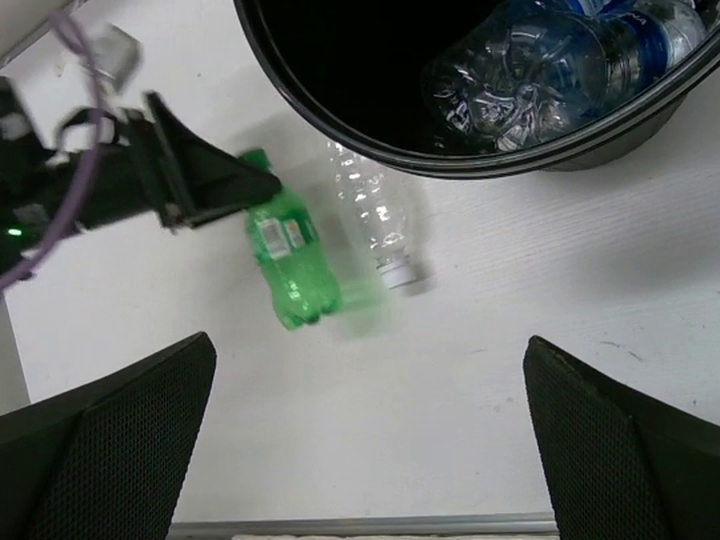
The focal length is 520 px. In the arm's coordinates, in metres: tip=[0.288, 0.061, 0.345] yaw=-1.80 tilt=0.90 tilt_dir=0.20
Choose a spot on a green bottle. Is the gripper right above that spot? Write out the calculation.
Green bottle: pixel (280, 231)
Spot straight below the gripper: (562, 272)
Error right in the picture ≈ -0.211 m
Error up in the picture ≈ 0.033 m
Picture right, in the arm's axes = (cos(yaw), sin(yaw)) = (cos(-1.80), sin(-1.80)) = (-0.227, -0.974)
Picture up, in the arm's axes = (-sin(yaw), cos(yaw)) = (0.974, -0.227)
Move = error right · picture right + error up · picture up = -0.211 · (-0.227, -0.974) + 0.033 · (0.974, -0.227) = (0.080, 0.198) m
New position = tip + move = (0.288, 0.061) + (0.080, 0.198) = (0.368, 0.259) m
Length of the move = √(0.080² + 0.198²) = 0.214 m
Lined up (within 0.02 m)? 0.214 ≥ 0.02, so no
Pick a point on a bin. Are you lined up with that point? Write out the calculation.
Bin: pixel (343, 31)
Spot straight below the gripper: (562, 272)
Error right in the picture ≈ -0.090 m
Error up in the picture ≈ 0.143 m
Picture right, in the arm's axes = (cos(yaw), sin(yaw)) = (cos(-1.80), sin(-1.80)) = (-0.227, -0.974)
Picture up, in the arm's axes = (-sin(yaw), cos(yaw)) = (0.974, -0.227)
Move = error right · picture right + error up · picture up = -0.090 · (-0.227, -0.974) + 0.143 · (0.974, -0.227) = (0.160, 0.055) m
New position = tip + move = (0.288, 0.061) + (0.160, 0.055) = (0.448, 0.116) m
Length of the move = √(0.160² + 0.055²) = 0.169 m
Lined up (within 0.02 m)? 0.169 ≥ 0.02, so no
